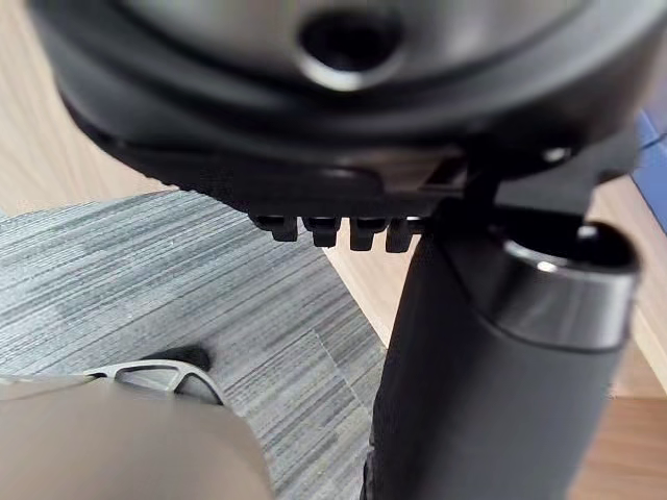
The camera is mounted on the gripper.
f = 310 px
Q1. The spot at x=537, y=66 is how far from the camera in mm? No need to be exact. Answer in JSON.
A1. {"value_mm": 38}

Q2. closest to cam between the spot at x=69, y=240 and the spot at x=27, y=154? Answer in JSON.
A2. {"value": "spot at x=27, y=154"}

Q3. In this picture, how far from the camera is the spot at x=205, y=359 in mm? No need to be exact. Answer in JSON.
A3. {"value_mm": 557}

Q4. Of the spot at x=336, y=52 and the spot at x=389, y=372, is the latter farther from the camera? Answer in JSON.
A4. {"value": true}

